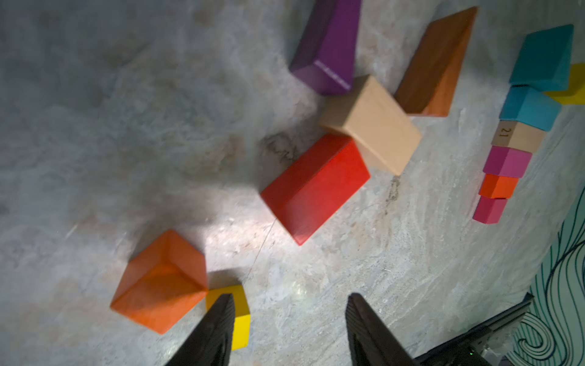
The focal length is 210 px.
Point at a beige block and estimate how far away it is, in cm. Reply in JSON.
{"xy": [519, 136], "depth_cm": 21.4}
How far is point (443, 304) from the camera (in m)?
0.297
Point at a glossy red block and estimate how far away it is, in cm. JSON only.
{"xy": [303, 197], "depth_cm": 11.1}
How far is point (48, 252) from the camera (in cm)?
9.6
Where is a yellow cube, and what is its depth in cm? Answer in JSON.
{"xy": [242, 336], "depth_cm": 12.7}
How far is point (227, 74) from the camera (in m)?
0.104
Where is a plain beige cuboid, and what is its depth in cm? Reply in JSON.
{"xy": [364, 115], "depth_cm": 11.1}
